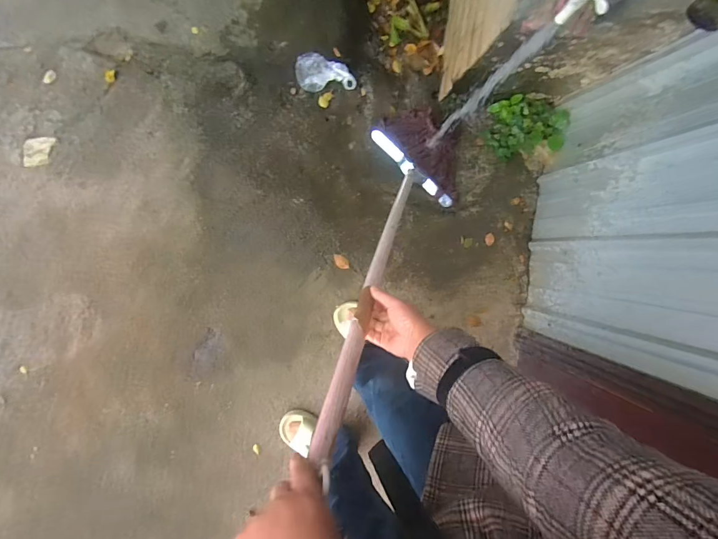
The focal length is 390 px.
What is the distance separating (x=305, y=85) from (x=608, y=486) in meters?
1.315

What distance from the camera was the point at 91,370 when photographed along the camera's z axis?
1.179 metres

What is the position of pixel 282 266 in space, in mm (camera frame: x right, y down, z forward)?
(-242, -9, 1233)

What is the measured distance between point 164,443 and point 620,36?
5.332ft

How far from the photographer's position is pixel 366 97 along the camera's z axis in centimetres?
128.9

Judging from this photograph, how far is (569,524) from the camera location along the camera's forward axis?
0.247 metres

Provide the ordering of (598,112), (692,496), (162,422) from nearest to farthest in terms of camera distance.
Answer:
(692,496) < (598,112) < (162,422)

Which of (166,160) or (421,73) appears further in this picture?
(421,73)

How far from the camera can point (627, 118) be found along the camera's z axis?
1004 mm

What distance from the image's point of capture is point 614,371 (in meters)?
0.893

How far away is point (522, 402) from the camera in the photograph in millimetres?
356

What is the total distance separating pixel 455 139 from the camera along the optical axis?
1369 millimetres

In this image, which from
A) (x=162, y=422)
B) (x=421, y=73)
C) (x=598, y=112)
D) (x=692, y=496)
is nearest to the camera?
(x=692, y=496)

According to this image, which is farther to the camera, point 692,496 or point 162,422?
point 162,422

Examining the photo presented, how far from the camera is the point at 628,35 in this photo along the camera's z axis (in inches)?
34.67

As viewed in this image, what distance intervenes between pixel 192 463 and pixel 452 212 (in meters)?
1.154

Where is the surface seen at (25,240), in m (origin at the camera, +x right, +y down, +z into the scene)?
(-1.000, -0.087, 1.174)

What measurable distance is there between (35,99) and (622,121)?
1.688m

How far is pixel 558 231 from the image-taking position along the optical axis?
3.919 feet

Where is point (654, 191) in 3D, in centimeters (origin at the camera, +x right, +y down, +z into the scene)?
(66.5, -17.7, 88.0)

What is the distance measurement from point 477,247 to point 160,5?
1.315m

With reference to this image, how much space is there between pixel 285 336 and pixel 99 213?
26.67 inches
